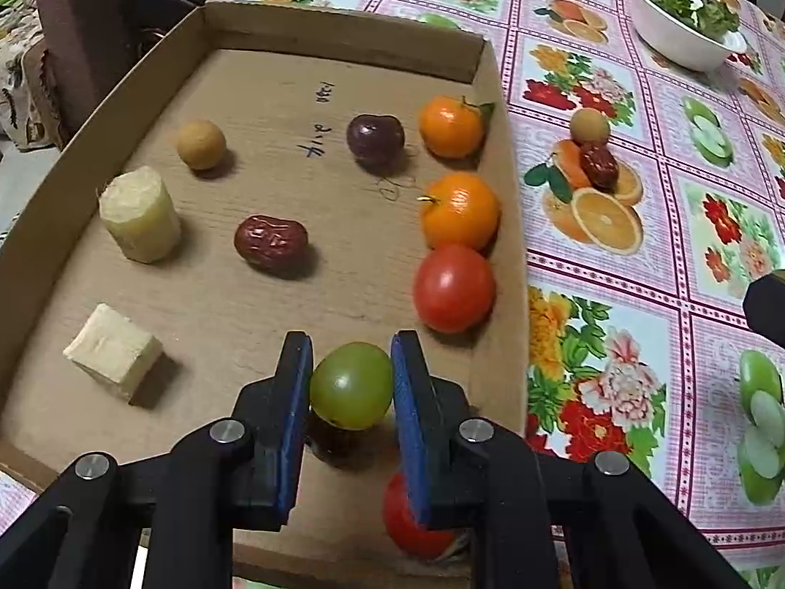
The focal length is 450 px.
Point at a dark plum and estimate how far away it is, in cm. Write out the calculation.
Position in the image: (374, 141)
Edges: (375, 115), (375, 175)
Apparent size = 175 − 115 = 60 px
Real size ≈ 3.1 cm
Distance from the camera = focal length × real size / apparent size = 450 × 3.1 / 60 = 23.2 cm
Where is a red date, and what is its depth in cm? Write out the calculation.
Position in the image: (272, 245)
Edges: (234, 239), (309, 252)
Apparent size = √((309 − 234)² + (252 − 239)²) = 76 px
Real size ≈ 3.2 cm
Distance from the camera = focal length × real size / apparent size = 450 × 3.2 / 76 = 18.9 cm
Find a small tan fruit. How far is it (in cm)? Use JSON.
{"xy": [201, 145], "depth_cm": 21.4}
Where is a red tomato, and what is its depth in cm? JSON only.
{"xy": [453, 289], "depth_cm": 16.2}
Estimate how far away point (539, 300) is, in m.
0.19
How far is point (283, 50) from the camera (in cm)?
30.5
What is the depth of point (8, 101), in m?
1.27
